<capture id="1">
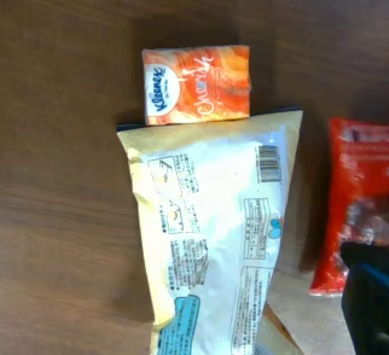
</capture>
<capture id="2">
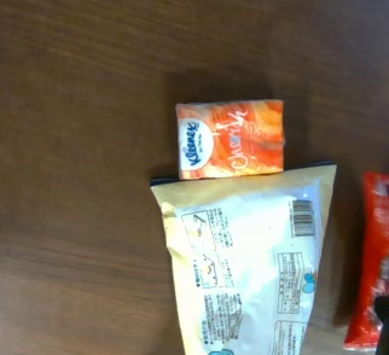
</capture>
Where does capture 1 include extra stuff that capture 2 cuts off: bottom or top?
bottom

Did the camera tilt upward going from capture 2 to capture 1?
no

